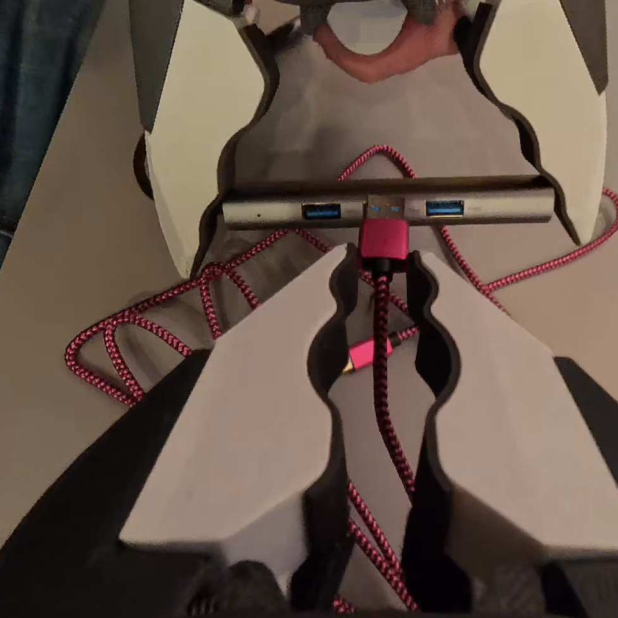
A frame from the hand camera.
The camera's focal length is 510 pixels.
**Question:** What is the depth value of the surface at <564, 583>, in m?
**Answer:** 0.057 m

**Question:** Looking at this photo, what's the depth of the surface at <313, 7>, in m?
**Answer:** 0.136 m

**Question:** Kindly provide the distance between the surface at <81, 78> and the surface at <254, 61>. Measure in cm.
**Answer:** 15.3 cm

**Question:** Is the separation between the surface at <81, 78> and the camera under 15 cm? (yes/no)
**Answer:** no

